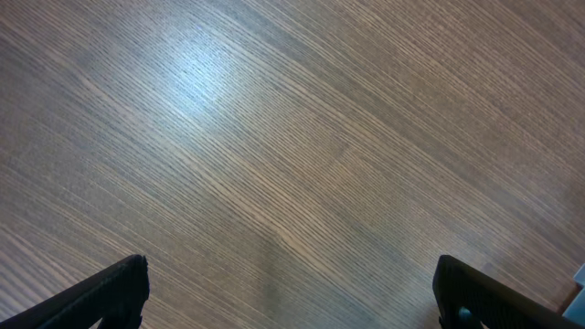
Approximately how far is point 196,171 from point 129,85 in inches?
3.39

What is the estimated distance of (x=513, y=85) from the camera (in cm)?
25.4

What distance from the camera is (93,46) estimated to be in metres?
0.23

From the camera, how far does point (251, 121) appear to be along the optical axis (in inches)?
9.53

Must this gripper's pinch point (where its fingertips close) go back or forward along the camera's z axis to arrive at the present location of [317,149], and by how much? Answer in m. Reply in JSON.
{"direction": "forward", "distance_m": 0.151}

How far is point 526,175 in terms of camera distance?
25.8cm

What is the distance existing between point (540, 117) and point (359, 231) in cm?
18.8

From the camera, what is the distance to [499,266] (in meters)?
0.26

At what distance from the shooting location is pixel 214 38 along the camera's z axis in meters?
0.24

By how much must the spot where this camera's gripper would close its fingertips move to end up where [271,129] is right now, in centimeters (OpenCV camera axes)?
(-1.7, -6.3, 14.8)

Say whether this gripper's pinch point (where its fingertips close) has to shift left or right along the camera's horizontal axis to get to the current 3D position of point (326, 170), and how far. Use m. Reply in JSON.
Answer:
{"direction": "right", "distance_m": 0.029}

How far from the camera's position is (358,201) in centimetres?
25.0

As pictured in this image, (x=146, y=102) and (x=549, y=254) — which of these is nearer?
(x=146, y=102)

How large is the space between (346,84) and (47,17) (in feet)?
0.79

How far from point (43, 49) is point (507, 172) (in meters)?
0.40

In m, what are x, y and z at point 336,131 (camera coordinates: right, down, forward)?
(0.036, -0.029, 0.246)

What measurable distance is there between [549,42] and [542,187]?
126 mm

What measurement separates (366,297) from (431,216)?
90 mm

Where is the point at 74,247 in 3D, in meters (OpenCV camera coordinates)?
(-0.178, 0.066, 0.238)

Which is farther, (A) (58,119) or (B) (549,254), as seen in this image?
(B) (549,254)

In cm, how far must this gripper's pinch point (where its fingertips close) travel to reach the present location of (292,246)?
15.7

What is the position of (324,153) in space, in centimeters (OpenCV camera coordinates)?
(2.6, -1.0, 24.7)

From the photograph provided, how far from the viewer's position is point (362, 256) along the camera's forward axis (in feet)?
0.83

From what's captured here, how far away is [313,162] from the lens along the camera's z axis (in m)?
0.25
